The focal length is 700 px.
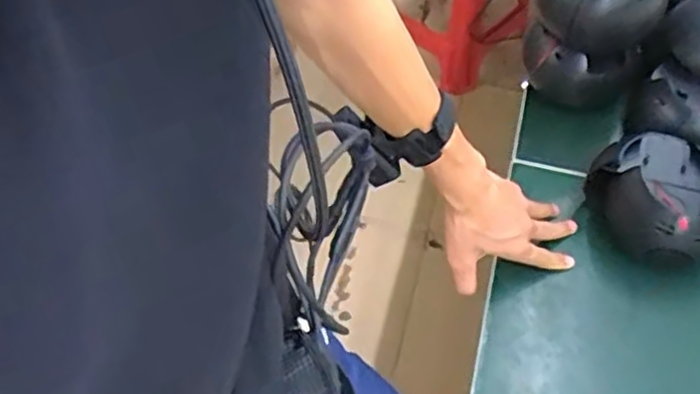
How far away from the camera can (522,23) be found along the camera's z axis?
1860 mm

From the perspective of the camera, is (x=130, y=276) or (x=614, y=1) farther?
(x=614, y=1)

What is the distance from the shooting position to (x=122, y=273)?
0.915 ft

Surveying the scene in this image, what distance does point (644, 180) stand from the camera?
665 mm

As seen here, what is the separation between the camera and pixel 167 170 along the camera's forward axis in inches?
11.03

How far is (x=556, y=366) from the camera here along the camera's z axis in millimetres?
642

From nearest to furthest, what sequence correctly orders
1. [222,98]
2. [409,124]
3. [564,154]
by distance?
1. [222,98]
2. [409,124]
3. [564,154]

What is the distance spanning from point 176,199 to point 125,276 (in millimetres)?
36

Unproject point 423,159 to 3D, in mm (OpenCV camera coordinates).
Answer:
(58, -30, 553)

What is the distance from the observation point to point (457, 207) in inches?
23.57

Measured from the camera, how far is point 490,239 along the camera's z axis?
0.620 meters

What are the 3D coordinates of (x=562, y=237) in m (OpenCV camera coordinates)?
(0.216, 0.041, 0.703)

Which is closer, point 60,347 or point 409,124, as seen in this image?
point 60,347

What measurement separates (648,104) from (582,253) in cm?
18.4

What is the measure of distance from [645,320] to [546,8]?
0.345 metres

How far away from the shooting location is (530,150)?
31.33 inches

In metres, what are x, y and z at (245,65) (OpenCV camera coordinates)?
(-0.043, -0.054, 0.288)

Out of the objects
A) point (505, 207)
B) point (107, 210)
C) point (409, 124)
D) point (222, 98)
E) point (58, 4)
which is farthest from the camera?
point (505, 207)

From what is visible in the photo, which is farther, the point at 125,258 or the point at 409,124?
the point at 409,124

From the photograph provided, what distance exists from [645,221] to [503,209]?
14.7 centimetres

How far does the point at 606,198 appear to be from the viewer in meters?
0.699

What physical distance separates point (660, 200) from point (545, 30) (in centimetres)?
23.5

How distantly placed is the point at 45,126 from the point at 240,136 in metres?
0.092
